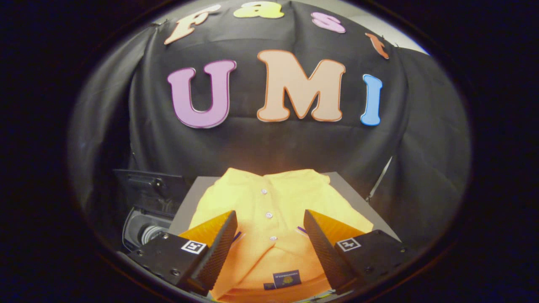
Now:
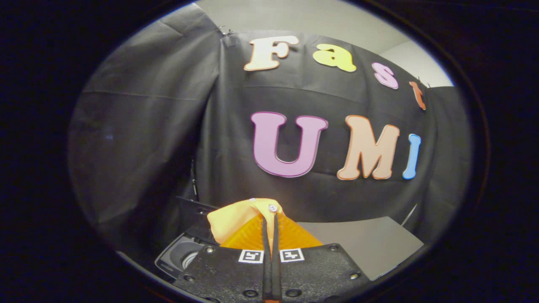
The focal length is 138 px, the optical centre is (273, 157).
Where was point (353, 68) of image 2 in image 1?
[281, 14]
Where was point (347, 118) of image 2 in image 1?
[259, 53]
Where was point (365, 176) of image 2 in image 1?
[300, 116]
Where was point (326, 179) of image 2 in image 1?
[250, 123]
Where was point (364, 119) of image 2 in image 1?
[286, 53]
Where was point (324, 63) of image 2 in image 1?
[244, 16]
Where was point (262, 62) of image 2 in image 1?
[180, 33]
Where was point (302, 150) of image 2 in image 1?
[214, 95]
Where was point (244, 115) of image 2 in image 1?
[164, 79]
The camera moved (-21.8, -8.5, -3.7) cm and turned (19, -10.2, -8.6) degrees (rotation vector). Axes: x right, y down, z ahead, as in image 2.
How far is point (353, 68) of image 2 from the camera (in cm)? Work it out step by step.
Same point in image 1: (281, 14)
Lens distortion: too large to triangulate
Depth ≈ 46.5 cm
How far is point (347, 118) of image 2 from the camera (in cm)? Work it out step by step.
Same point in image 1: (259, 53)
Lens distortion: too large to triangulate
Depth ≈ 48.9 cm
